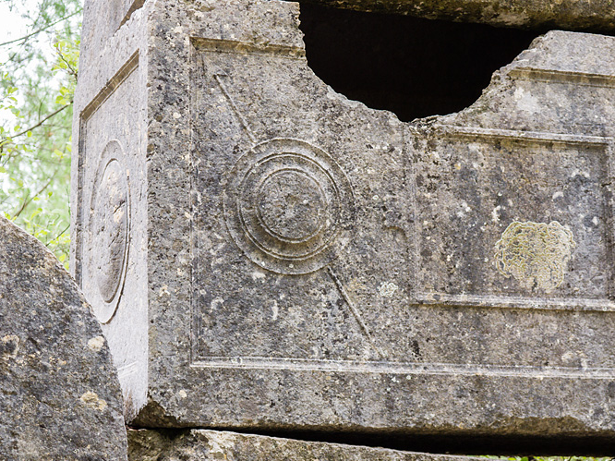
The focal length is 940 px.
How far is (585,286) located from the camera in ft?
11.5

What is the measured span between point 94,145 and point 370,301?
4.86ft

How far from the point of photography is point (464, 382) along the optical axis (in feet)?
10.6

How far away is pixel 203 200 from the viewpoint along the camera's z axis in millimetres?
3163

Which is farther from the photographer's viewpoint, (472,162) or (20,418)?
(472,162)

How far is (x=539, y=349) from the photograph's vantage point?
337cm

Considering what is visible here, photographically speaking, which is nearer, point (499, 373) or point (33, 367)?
point (33, 367)

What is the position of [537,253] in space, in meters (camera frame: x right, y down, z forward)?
(0.85, 0.09, 3.46)

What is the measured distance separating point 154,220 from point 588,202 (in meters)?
1.65

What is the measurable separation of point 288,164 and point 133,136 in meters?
0.57

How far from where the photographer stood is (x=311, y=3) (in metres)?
3.61

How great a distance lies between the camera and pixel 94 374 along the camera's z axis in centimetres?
246

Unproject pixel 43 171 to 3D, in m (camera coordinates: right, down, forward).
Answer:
(-1.89, -0.42, 6.74)

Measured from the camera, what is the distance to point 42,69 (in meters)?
6.39

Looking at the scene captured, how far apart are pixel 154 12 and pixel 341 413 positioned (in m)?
1.51

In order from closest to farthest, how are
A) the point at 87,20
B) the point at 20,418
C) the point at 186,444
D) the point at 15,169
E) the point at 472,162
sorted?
the point at 20,418 → the point at 186,444 → the point at 472,162 → the point at 87,20 → the point at 15,169

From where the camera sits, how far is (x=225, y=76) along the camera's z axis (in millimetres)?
3297

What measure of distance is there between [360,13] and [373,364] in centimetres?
237

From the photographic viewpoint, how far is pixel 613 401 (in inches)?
132

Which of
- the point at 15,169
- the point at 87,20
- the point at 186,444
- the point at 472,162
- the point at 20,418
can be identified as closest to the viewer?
the point at 20,418

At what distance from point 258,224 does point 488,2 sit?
1314 millimetres

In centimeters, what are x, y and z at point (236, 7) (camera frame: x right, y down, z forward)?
(-25, -79, 332)

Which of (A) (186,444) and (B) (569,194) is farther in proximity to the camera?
(B) (569,194)
